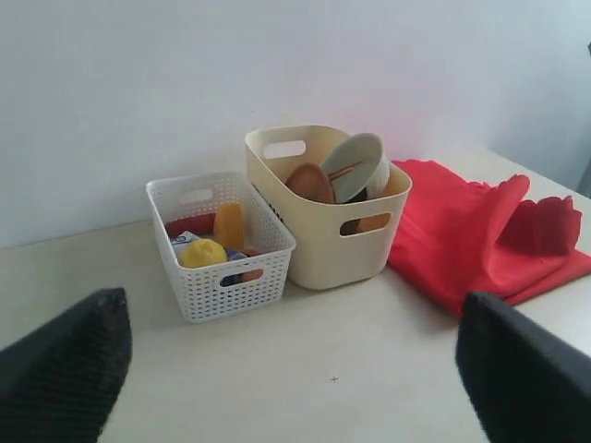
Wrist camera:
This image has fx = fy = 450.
When pixel column 568, row 201 and pixel column 276, row 182 are compared by camera distance, the farther is pixel column 568, row 201.
Depth-wise, of pixel column 174, row 317 and pixel column 177, row 231, the nearer is pixel column 174, row 317.
From where the picture was taken, pixel column 391, row 229 is about 23.8 inches away.
